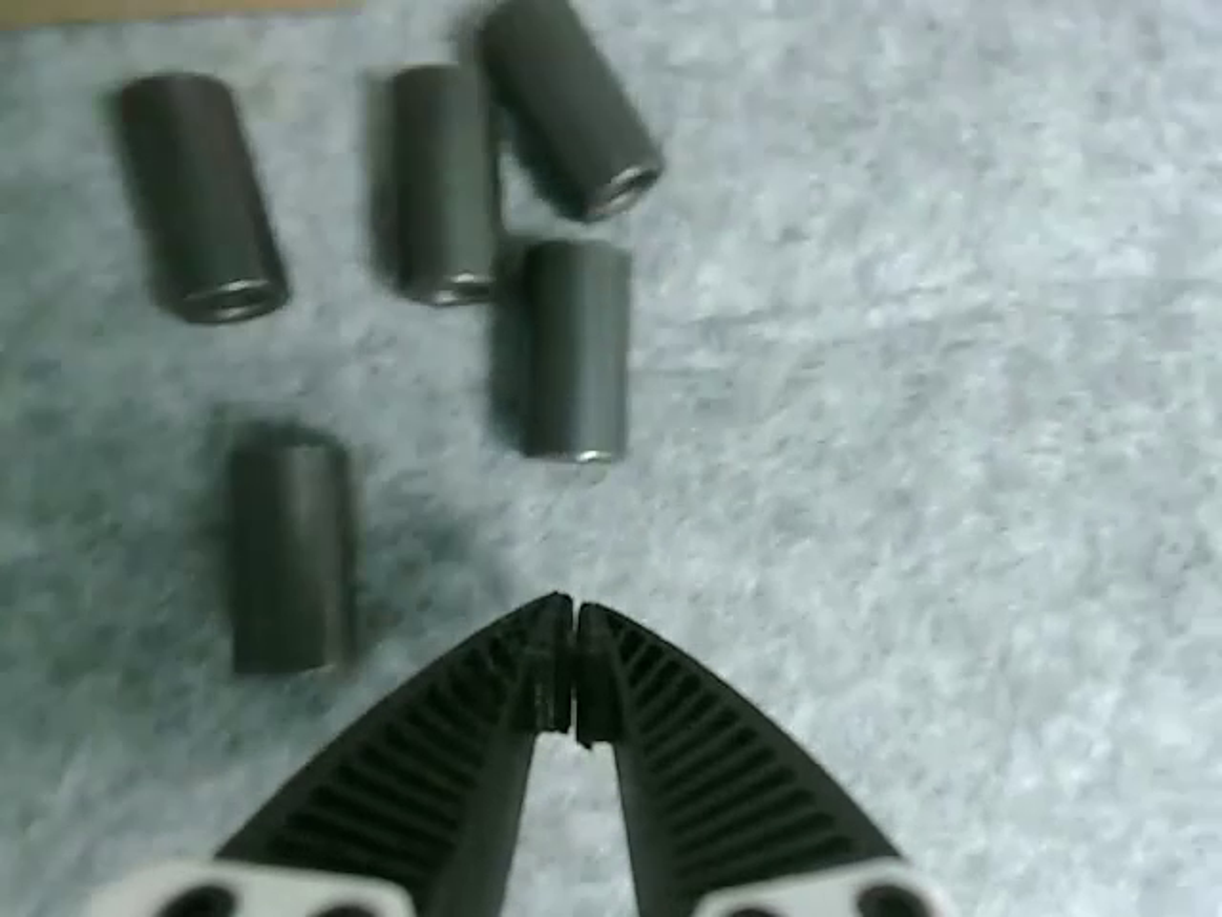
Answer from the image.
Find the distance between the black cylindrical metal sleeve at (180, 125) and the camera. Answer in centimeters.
12.6 centimeters
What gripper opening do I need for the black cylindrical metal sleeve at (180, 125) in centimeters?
1.7 centimeters
